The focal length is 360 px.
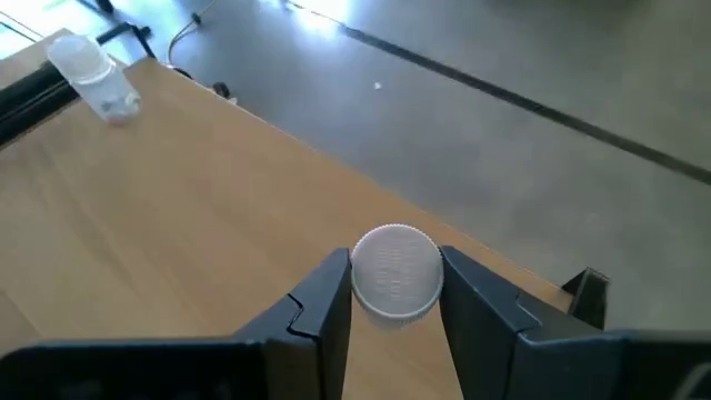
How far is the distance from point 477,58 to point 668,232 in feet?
3.824

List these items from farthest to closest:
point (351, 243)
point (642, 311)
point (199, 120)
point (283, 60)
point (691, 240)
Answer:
point (283, 60)
point (691, 240)
point (642, 311)
point (199, 120)
point (351, 243)

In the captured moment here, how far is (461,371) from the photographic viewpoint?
84mm

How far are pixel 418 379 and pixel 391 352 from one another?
19 mm

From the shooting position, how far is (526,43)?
1951 millimetres

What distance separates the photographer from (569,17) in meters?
2.070

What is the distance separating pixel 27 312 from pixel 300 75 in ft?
5.839

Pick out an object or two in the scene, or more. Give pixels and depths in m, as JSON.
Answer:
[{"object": "white-capped bottle", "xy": [396, 270], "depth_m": 0.097}]

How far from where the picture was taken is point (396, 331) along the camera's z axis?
8.15 inches

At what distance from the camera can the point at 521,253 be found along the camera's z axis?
1.280 meters

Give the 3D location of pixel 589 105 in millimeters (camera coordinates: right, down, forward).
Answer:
(1079, -455, 1694)

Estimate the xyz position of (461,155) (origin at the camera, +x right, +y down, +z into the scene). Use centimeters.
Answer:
(42.4, -19.5, 153.5)

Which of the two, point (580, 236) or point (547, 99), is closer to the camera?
point (580, 236)

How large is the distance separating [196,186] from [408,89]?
1.624m

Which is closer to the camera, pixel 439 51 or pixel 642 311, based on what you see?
pixel 642 311

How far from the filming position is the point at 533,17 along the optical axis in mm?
2080

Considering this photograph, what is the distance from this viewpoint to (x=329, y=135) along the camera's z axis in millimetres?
1611

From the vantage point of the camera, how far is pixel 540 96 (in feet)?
5.683
